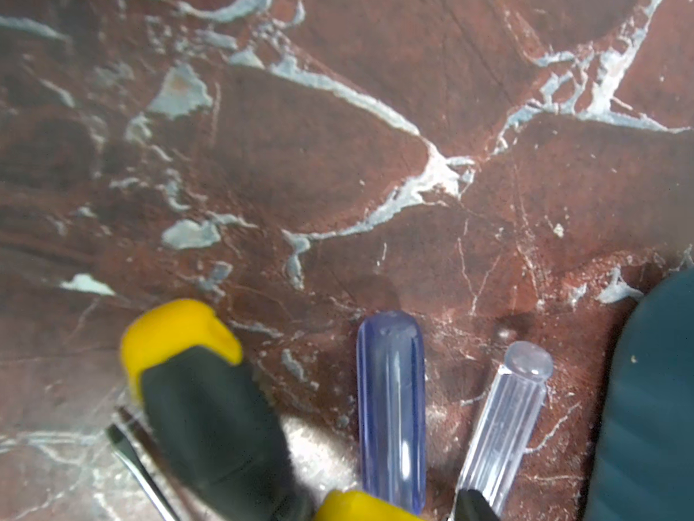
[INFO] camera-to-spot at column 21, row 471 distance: 10 cm
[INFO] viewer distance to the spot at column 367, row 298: 12 cm
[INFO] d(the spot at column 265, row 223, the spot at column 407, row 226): 4 cm
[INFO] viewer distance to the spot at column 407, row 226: 12 cm
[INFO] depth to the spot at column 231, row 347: 9 cm
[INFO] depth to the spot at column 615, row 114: 14 cm
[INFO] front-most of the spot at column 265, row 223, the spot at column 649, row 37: the spot at column 265, row 223
